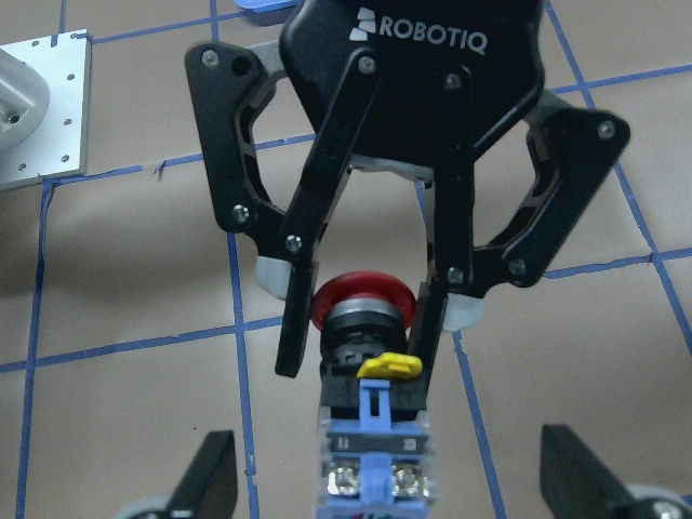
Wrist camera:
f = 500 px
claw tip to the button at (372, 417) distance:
2 cm
